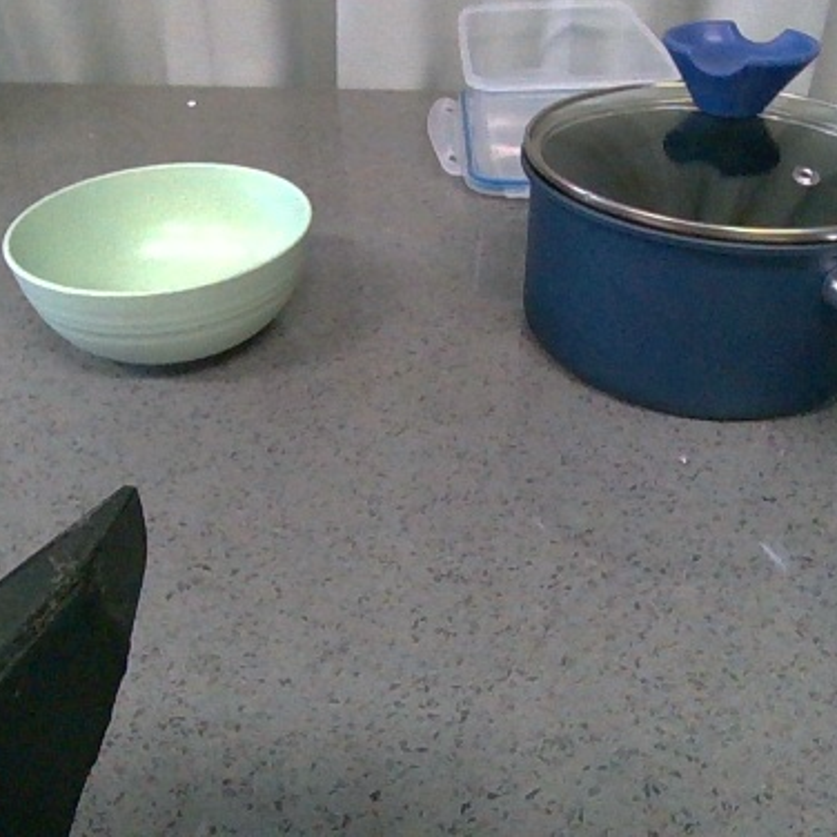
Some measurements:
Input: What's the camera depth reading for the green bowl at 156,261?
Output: 44.5cm
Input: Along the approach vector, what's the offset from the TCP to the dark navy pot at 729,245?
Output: 19.9cm
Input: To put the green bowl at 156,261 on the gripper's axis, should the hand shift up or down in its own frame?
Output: down
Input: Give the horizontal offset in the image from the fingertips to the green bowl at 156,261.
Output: 14.1cm to the left
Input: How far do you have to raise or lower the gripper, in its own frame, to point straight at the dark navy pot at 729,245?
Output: 6.2cm down
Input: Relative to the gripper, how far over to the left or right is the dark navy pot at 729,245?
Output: 9.7cm to the right
